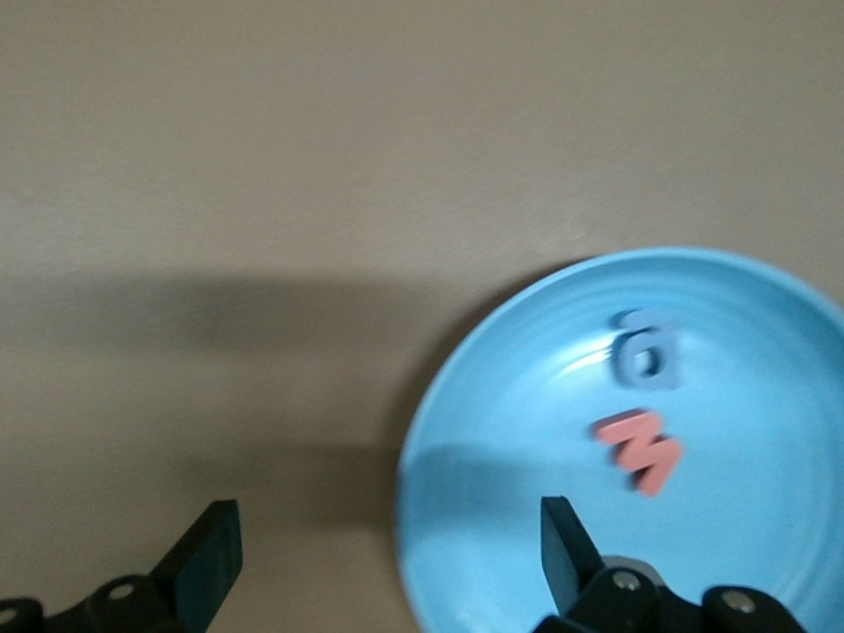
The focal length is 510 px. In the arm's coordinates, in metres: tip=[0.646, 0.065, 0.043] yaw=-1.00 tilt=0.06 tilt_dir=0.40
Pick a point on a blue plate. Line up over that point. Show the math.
Blue plate: at (748, 508)
Where the gripper would land: (394, 478)
Error right in the image ≈ 0.146 m
Error up in the image ≈ -0.024 m
Image right, in the arm's axes = (cos(yaw), sin(yaw)) = (cos(-1.00), sin(-1.00)) = (0.540, -0.841)
Image up, in the arm's axes = (-sin(yaw), cos(yaw)) = (0.841, 0.540)
Move = error right × image right + error up × image up = 0.146 × (0.540, -0.841) + (-0.024) × (0.841, 0.540) = (0.059, -0.136) m
Target = tip + move = (0.646, 0.065) + (0.059, -0.136) = (0.705, -0.071) m
Length of the move = √(0.059² + (-0.136)²) = 0.148 m
Lined up already (within 0.02 m)? 0.148 ≥ 0.02, so no
